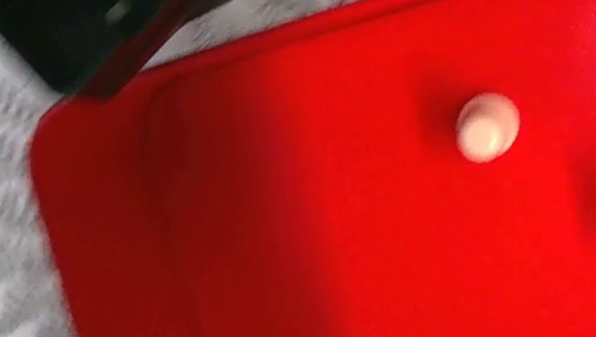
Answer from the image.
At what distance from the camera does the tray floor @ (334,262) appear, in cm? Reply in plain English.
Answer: The range from the camera to the tray floor @ (334,262) is 20.5 cm.
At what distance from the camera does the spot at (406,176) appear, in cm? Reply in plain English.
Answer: The range from the camera to the spot at (406,176) is 19.3 cm.
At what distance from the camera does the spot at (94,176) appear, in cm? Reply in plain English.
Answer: The range from the camera to the spot at (94,176) is 18.9 cm.
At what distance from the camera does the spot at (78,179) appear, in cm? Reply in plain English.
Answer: The range from the camera to the spot at (78,179) is 18.3 cm.
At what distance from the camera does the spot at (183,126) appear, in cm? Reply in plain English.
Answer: The range from the camera to the spot at (183,126) is 21.4 cm.
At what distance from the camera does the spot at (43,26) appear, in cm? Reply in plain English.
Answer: The range from the camera to the spot at (43,26) is 12.6 cm.
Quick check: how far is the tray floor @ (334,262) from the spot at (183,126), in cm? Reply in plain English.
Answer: In the real scene, the tray floor @ (334,262) and the spot at (183,126) are separated by 6.5 cm, point to point.
